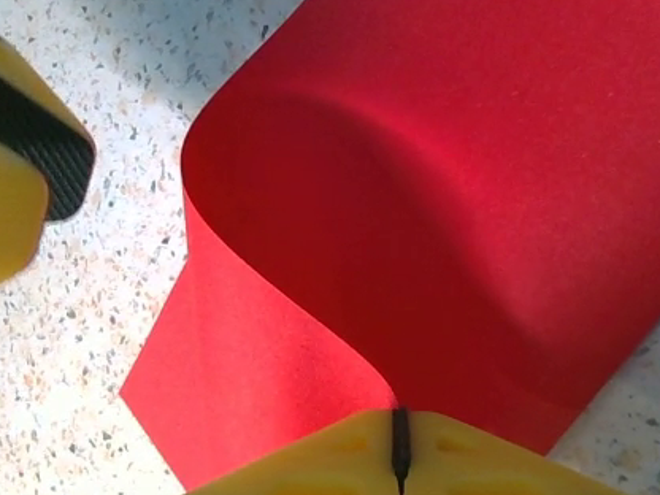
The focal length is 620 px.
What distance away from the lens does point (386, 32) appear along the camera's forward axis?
0.12 metres

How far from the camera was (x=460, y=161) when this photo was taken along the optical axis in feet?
0.37

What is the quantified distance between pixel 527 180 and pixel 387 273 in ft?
0.11

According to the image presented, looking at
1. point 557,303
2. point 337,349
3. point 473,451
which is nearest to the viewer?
point 473,451

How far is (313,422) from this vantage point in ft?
0.45

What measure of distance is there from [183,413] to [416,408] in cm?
7.1

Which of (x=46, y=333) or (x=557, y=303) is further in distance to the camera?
(x=46, y=333)

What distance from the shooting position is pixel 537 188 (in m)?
0.10

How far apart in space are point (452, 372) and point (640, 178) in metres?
0.05

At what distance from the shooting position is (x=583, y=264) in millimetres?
100

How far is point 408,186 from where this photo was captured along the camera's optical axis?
12.0 cm

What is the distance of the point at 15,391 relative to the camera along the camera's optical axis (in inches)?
8.50

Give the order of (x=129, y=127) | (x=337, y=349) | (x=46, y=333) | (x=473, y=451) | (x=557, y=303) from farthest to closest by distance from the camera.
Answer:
1. (x=46, y=333)
2. (x=129, y=127)
3. (x=337, y=349)
4. (x=557, y=303)
5. (x=473, y=451)

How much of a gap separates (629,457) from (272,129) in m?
0.10

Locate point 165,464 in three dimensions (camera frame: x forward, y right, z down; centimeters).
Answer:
(16.9, -4.2, 5.6)

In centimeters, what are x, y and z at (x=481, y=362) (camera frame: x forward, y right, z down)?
(11.1, 2.7, 2.1)

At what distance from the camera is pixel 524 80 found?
106mm

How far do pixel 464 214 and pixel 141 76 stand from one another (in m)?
0.11

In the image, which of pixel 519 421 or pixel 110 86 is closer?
pixel 519 421

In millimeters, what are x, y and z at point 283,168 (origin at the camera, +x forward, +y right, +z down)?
(141, -10, -18)

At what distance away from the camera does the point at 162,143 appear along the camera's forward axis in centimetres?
16.9

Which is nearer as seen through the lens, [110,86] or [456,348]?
[456,348]

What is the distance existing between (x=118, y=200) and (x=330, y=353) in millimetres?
84
